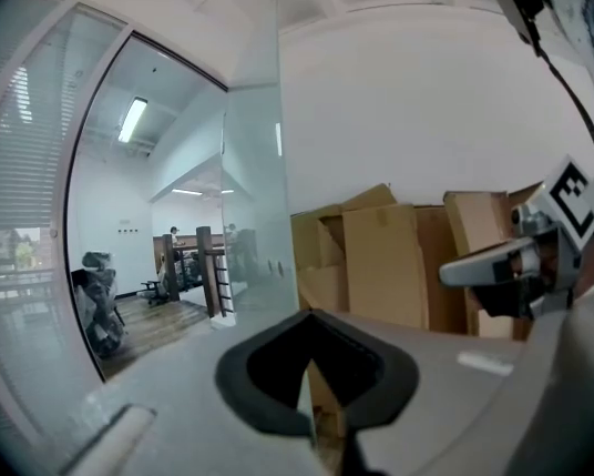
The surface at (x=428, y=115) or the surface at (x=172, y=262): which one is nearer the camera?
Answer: surface at (x=428, y=115)
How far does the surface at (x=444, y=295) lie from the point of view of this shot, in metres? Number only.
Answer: 0.5
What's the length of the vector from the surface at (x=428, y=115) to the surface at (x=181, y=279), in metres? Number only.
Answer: 4.0
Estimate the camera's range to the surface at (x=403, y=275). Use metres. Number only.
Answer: 0.6
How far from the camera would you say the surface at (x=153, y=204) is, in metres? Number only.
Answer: 2.9
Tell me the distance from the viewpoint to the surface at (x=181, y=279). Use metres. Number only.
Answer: 2.9
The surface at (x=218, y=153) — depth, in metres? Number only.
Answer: 1.7
